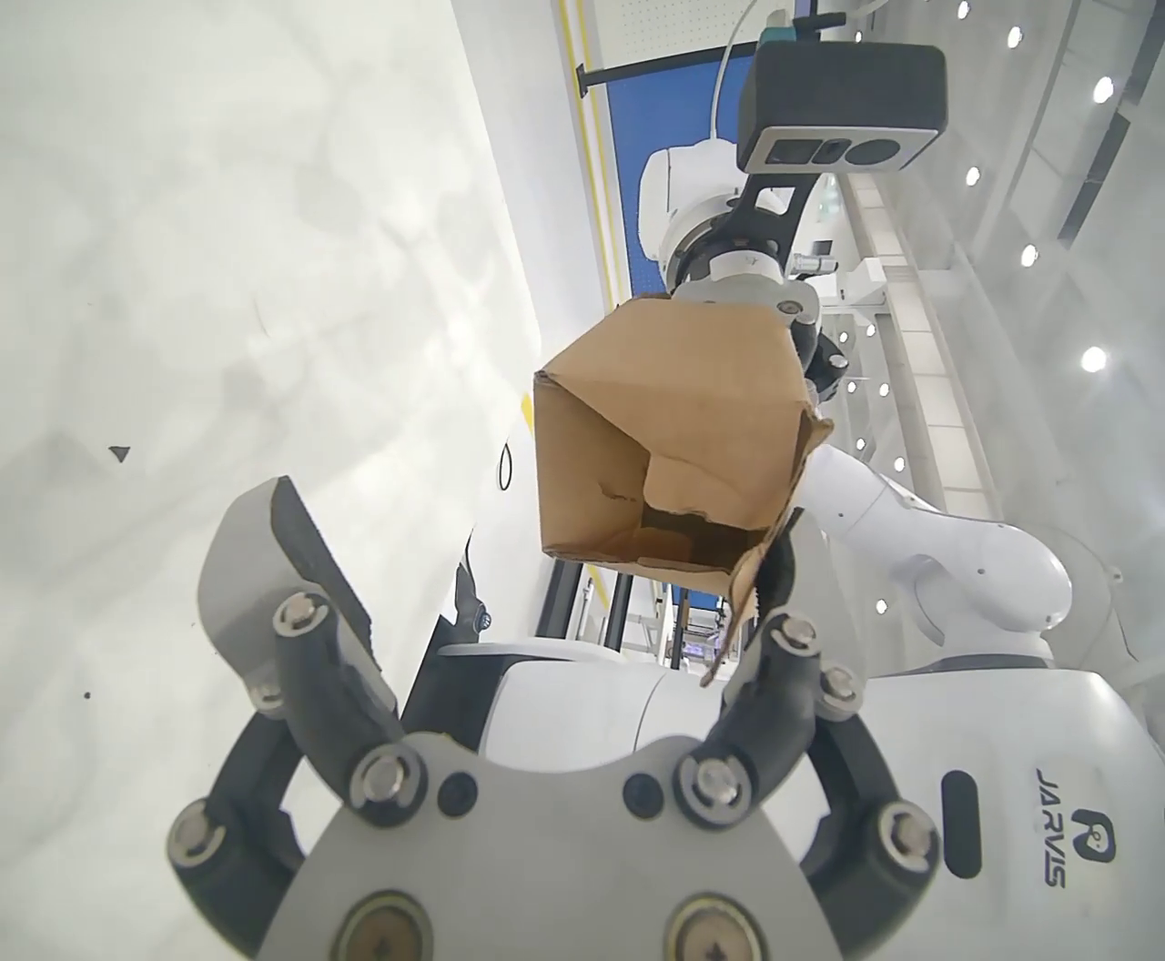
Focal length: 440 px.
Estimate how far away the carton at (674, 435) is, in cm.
12.7
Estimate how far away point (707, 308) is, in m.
0.19
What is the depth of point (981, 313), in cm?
430.6
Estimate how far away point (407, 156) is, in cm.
32.4
